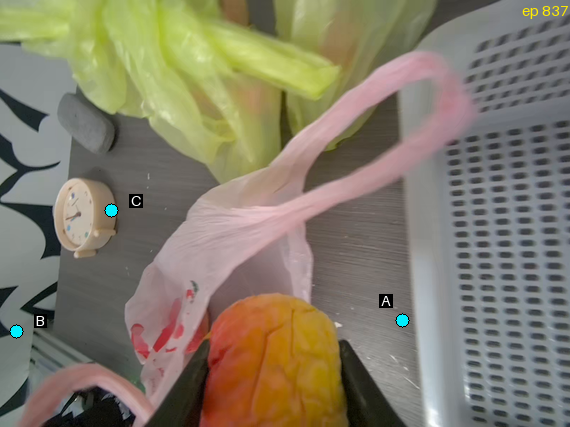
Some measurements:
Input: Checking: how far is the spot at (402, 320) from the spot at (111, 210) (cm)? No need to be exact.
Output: 49
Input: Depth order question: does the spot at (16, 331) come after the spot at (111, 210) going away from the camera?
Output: yes
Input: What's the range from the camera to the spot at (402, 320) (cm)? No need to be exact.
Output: 25
